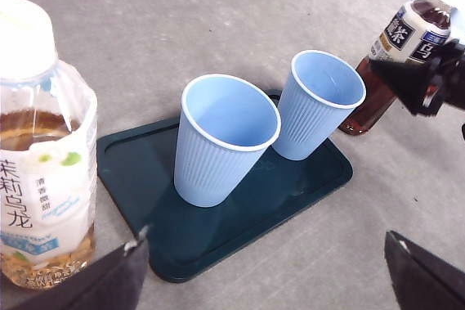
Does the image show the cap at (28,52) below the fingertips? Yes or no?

No.

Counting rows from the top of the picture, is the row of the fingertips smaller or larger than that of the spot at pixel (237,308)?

Smaller.

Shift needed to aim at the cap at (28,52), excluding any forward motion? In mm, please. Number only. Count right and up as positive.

-93, +58

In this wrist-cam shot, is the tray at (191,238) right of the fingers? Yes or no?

No.

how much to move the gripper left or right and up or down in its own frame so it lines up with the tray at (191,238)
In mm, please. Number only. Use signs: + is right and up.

-71, -120

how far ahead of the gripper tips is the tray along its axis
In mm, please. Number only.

188

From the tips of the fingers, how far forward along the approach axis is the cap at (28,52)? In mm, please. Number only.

42

